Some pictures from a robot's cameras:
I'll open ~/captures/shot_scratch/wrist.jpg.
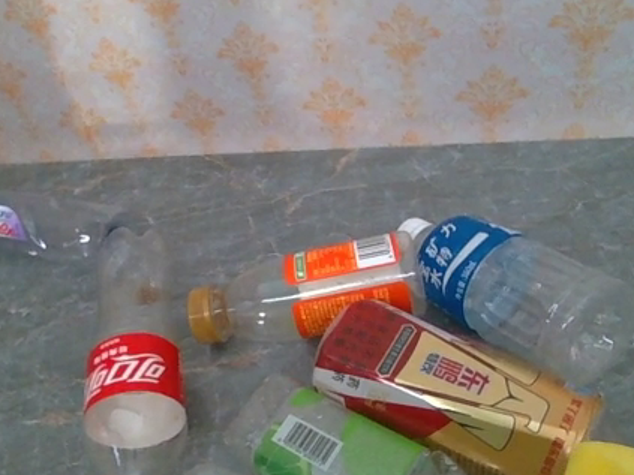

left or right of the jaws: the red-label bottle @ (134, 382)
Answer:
Confirmed: left.
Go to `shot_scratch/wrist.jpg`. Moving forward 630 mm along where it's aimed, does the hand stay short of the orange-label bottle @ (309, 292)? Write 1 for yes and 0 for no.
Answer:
0
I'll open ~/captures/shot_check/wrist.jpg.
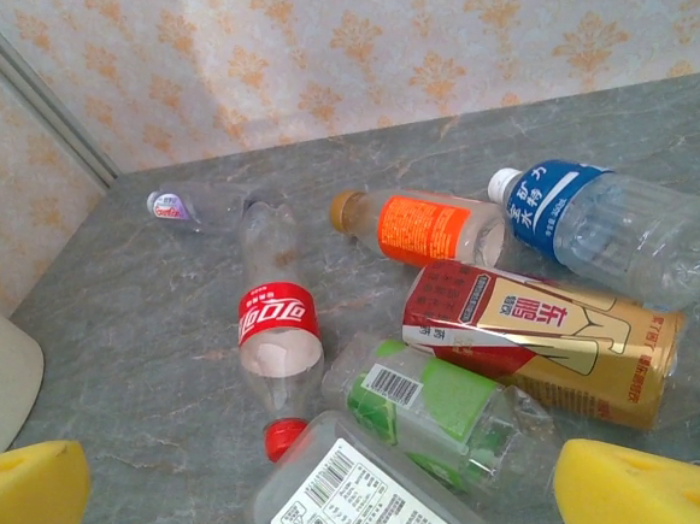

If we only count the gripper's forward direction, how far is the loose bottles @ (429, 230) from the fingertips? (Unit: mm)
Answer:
Estimated 248 mm.
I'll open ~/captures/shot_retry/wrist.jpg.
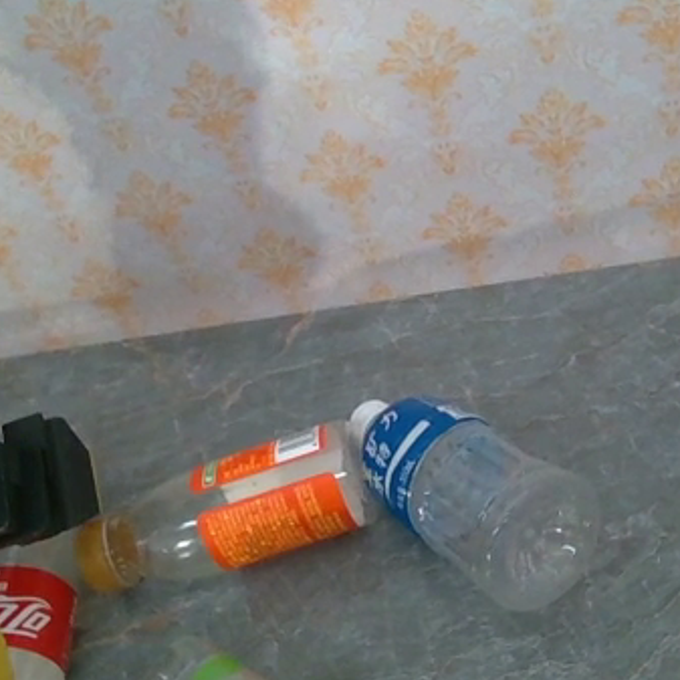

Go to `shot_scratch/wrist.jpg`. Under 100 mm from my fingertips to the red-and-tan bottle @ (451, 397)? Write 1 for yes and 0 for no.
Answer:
0
